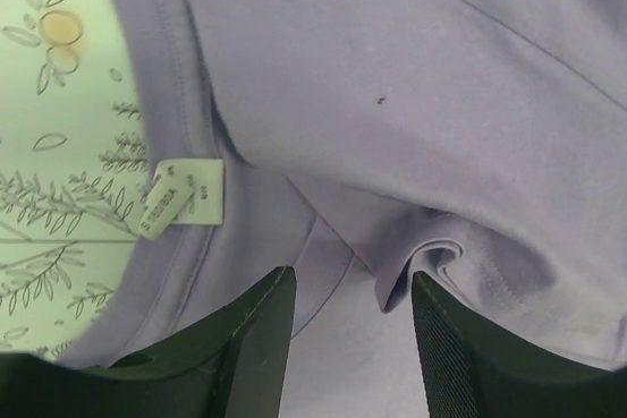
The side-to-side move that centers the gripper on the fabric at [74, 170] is 100 millimeters to the left.
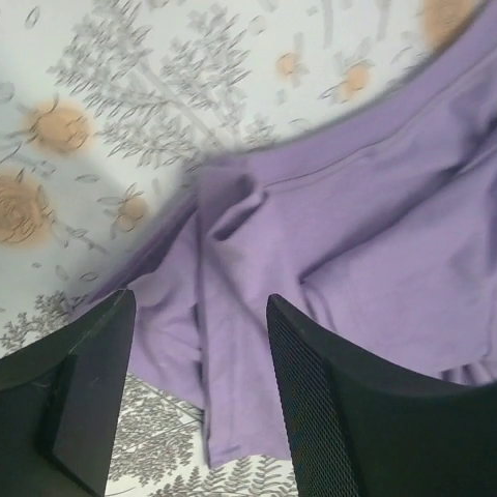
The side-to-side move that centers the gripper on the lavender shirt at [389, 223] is 115 millimeters to the right.
